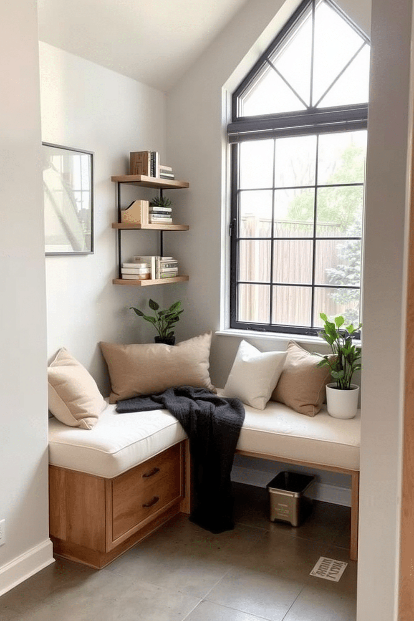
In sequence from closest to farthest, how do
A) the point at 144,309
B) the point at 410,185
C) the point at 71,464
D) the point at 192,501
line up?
the point at 410,185
the point at 71,464
the point at 192,501
the point at 144,309

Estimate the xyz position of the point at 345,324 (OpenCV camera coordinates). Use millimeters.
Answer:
(849, 83, 3650)

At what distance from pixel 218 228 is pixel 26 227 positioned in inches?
61.8

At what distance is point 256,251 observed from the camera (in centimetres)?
394

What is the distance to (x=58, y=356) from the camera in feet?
10.5

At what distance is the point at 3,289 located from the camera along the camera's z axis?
252cm

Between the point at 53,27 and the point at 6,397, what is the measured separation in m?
1.87

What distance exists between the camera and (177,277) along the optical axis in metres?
3.92

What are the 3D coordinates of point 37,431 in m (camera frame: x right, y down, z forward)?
(-0.78, 0.56, 2.75)

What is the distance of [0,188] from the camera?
8.11ft

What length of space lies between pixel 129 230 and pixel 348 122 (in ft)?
4.85

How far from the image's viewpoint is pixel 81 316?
343 cm

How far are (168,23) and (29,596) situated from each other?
3046 mm

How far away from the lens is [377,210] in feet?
5.84

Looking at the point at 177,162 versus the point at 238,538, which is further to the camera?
the point at 177,162

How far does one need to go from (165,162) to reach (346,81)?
50.4 inches

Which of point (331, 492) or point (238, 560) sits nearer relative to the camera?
point (238, 560)

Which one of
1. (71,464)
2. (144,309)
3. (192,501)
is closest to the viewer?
(71,464)

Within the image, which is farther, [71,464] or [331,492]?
[331,492]

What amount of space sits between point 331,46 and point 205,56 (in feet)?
2.63

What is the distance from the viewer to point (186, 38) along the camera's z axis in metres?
3.61

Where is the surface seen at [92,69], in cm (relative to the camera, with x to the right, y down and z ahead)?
(-65, -137, 339)

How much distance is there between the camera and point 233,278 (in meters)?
4.01
